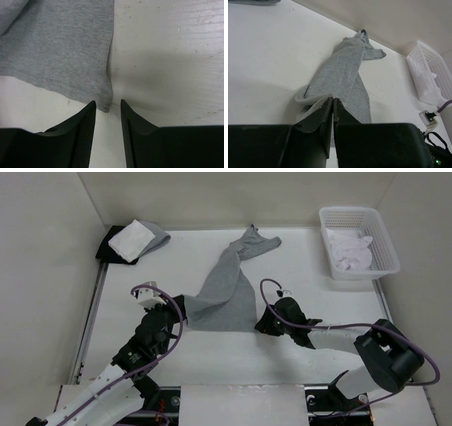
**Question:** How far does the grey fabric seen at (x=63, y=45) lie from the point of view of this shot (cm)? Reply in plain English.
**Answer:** The camera depth at the grey fabric seen at (x=63, y=45) is 18.0 cm.

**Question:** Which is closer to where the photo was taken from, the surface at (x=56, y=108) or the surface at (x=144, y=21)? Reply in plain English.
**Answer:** Between the surface at (x=56, y=108) and the surface at (x=144, y=21), the one more in the foreground is the surface at (x=144, y=21).

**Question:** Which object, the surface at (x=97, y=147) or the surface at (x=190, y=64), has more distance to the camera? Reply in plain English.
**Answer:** Of the surface at (x=97, y=147) and the surface at (x=190, y=64), the one with the larger depth is the surface at (x=97, y=147).

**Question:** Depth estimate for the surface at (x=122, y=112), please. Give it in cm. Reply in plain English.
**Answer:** The distance between the lens and the surface at (x=122, y=112) is 14.0 cm.

